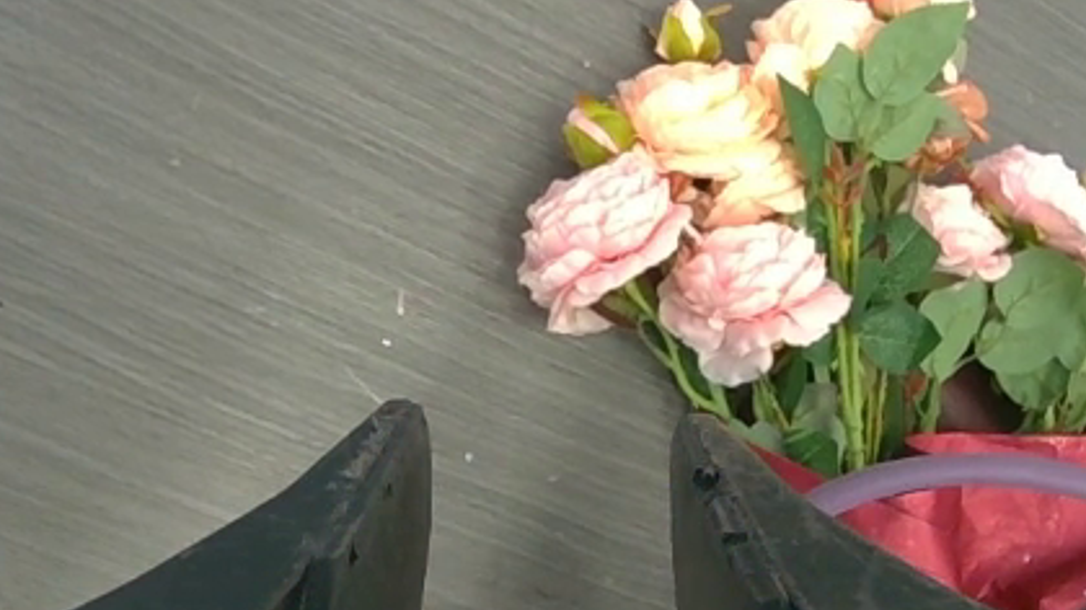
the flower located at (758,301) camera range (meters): 0.427
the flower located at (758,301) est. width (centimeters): 6.2
